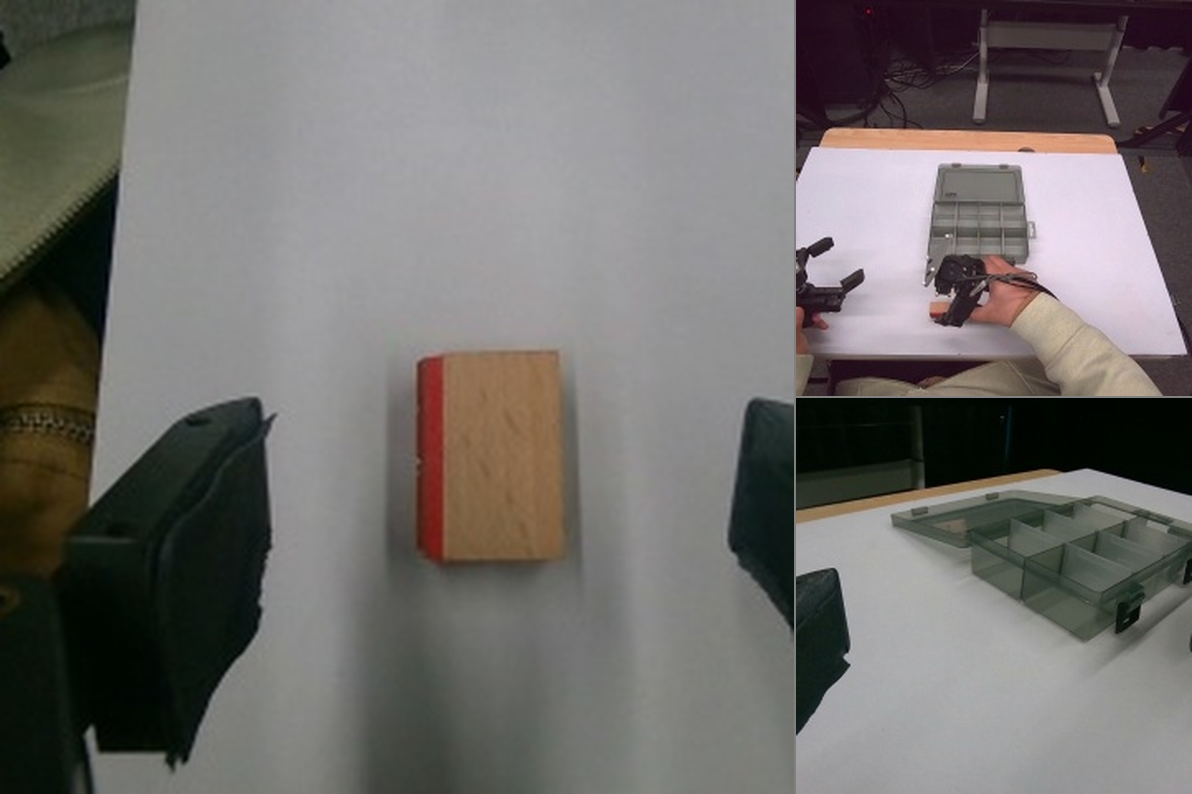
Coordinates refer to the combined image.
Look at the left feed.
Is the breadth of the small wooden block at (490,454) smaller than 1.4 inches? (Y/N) Y
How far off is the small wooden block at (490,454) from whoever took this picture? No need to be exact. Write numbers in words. five inches
